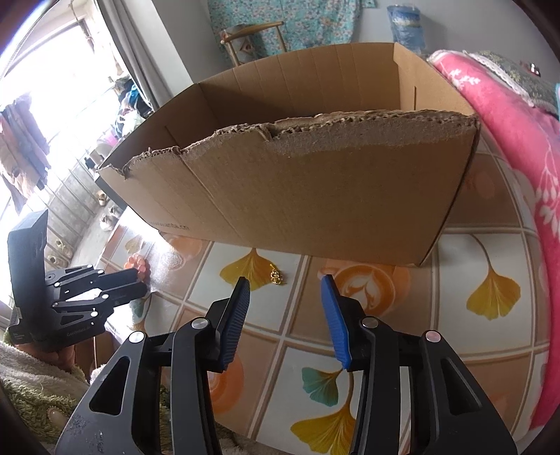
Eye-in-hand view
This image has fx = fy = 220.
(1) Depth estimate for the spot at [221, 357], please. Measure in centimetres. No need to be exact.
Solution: 6 centimetres
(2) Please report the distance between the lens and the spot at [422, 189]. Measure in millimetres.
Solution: 75 millimetres
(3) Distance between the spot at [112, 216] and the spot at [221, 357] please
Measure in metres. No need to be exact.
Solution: 1.69 metres
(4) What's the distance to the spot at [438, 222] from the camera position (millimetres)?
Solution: 88 millimetres
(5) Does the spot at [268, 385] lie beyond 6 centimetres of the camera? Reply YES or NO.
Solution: YES
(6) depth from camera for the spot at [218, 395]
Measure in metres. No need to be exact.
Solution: 0.11 metres
